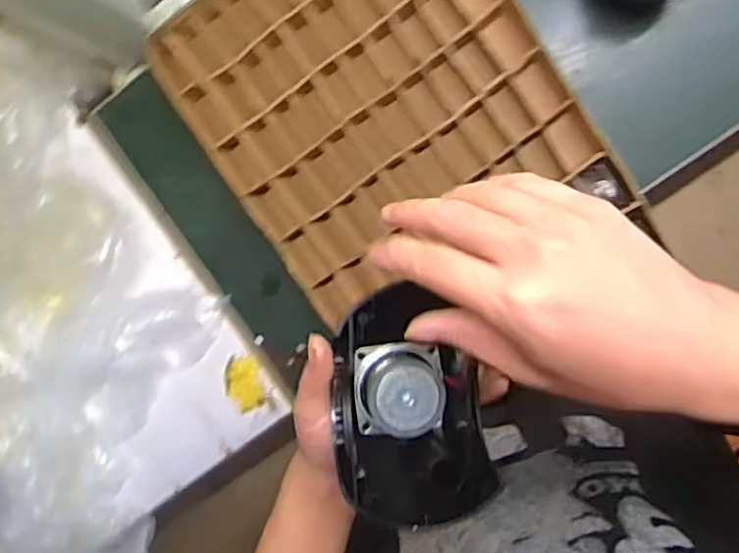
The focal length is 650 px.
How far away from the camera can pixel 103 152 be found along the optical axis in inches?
27.19

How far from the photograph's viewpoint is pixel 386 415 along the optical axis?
0.359m

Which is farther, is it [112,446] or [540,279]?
[112,446]

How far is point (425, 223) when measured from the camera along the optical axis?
0.282 meters

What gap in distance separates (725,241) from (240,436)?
3.638ft

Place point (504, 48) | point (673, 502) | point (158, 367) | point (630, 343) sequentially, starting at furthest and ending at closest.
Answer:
point (158, 367) → point (504, 48) → point (673, 502) → point (630, 343)

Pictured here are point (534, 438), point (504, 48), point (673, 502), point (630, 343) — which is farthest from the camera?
point (504, 48)

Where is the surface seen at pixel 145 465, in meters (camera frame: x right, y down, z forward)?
(-0.248, 0.209, 0.710)

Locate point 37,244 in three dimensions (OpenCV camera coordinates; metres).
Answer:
(-0.290, -0.028, 0.565)

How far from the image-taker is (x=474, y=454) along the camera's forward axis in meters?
0.356

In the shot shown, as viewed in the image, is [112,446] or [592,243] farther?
[112,446]

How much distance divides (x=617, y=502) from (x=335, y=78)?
441mm

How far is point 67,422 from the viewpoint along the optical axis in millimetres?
674

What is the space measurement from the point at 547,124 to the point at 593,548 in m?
0.390

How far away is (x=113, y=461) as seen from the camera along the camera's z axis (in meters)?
0.698

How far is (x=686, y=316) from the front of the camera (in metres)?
0.239

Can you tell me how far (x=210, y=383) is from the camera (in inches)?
27.23

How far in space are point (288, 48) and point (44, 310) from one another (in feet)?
1.179

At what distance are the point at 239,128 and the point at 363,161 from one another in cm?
12.2

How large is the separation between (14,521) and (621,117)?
2.461 feet

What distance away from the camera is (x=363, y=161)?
633 mm

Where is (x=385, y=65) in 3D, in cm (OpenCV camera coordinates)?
(1.5, -19.6, 60.3)
